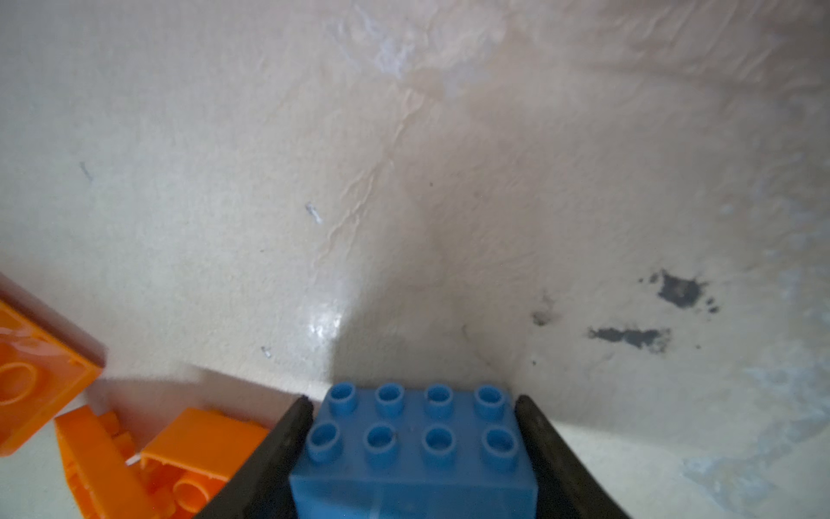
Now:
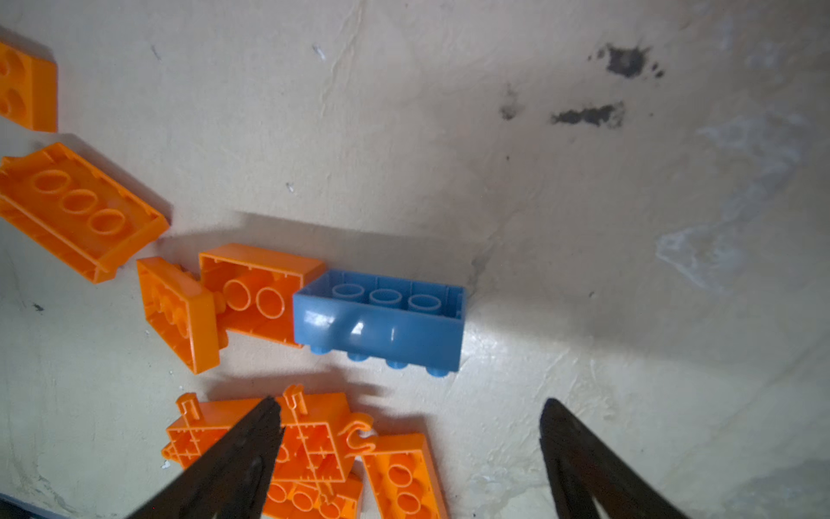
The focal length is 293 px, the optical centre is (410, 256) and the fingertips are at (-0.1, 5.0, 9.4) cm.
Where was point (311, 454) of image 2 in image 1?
out of view
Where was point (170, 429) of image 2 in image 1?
out of view
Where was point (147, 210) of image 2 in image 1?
[70, 358]
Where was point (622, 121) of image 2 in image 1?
[666, 348]
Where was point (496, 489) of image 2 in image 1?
out of view
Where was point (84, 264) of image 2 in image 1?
out of view
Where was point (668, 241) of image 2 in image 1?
[694, 464]
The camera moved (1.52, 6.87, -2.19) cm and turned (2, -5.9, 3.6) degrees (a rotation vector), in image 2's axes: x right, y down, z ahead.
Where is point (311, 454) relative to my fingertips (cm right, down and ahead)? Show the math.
In image 1: out of view, so can't triangulate
Depth by eye ≈ 13.8 cm
Right of the camera ≈ -4.7 cm
Down from the camera ≈ 8.8 cm
Offset = (right, down, depth) - fingertips = (-4.7, 8.8, 13.8) - (-0.1, 5.0, 9.4) = (-4.6, 3.8, 4.4) cm
Would closing now pinch that exact spot? no
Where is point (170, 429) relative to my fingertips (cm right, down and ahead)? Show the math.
In image 1: out of view, so can't triangulate
Depth by eye ≈ 15.2 cm
Right of the camera ≈ -12.5 cm
Down from the camera ≈ 8.4 cm
Offset = (right, down, depth) - fingertips = (-12.5, 8.4, 15.2) - (-0.1, 5.0, 9.4) = (-12.4, 3.4, 5.8) cm
Would closing now pinch that exact spot? no
